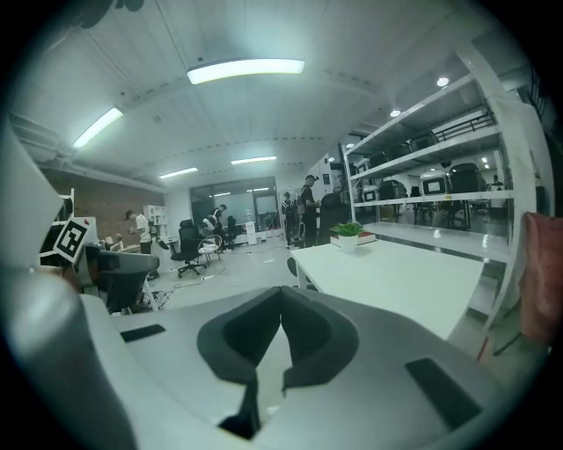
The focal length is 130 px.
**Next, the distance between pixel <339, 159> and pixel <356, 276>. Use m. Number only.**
6.47

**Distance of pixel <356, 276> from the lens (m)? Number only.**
0.42

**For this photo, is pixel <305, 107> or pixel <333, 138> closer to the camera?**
pixel <305, 107>

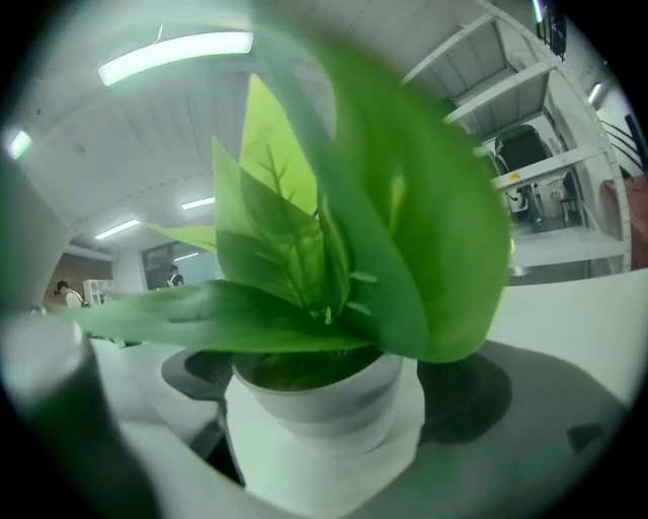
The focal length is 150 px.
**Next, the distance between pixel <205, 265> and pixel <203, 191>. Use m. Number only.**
1.96

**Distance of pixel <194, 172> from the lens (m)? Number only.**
1.89

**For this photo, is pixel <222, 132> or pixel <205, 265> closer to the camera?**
pixel <222, 132>

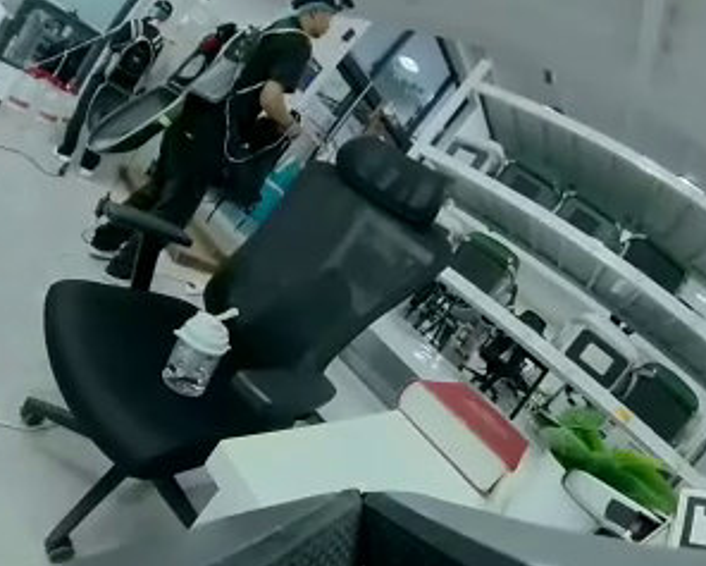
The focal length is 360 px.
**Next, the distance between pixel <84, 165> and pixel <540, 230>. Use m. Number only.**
3.28

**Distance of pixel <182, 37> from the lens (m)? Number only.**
2.88

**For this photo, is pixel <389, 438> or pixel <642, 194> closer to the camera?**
pixel <389, 438>

